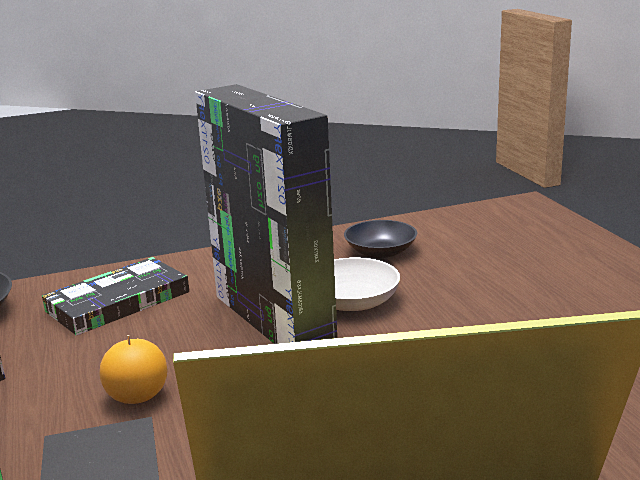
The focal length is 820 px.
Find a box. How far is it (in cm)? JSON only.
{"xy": [114, 295], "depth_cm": 102.0}
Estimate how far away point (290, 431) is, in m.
0.59
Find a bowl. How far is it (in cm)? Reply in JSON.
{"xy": [363, 283], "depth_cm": 105.9}
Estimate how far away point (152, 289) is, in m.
1.03
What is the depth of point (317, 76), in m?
4.55
